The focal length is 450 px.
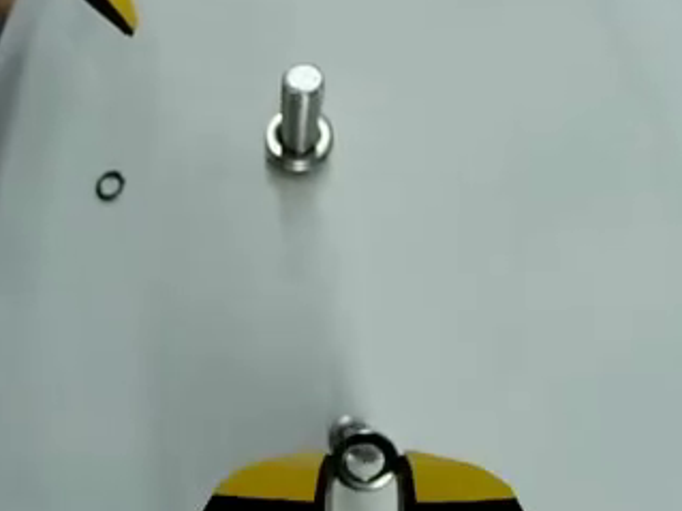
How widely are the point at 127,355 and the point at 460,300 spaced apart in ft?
0.57

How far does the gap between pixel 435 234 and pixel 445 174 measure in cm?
3.8

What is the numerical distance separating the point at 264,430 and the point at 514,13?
342mm

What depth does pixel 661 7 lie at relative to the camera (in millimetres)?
356

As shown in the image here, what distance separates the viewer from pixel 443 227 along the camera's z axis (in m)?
0.24

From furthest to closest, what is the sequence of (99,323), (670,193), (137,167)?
(670,193) > (137,167) > (99,323)

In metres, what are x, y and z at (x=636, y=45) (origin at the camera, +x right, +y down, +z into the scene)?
(0.271, -0.195, 0.322)

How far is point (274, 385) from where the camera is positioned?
0.21 metres

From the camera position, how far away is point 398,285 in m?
0.23

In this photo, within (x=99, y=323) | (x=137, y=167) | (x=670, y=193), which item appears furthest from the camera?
(x=670, y=193)

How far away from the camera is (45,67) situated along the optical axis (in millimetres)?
250

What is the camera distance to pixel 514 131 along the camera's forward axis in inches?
10.64

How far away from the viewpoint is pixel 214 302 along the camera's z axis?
0.22m

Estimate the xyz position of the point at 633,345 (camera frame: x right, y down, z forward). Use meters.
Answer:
(0.183, 0.056, 0.239)

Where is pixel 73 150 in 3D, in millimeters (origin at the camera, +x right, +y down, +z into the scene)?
(-161, -63, 235)

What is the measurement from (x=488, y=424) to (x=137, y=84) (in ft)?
0.94

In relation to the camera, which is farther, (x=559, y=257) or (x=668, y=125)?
(x=668, y=125)

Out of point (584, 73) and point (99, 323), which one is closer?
point (99, 323)

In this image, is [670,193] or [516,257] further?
[670,193]

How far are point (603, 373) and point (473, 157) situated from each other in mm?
153

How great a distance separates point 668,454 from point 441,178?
237 millimetres

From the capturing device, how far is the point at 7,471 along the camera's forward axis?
0.588 feet

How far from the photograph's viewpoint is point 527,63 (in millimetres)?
291
